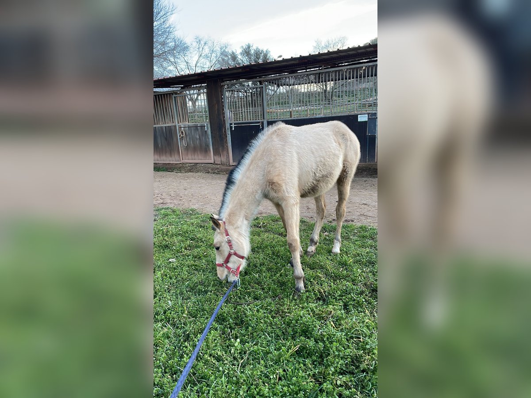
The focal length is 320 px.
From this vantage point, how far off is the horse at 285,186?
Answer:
Approx. 2.35 meters
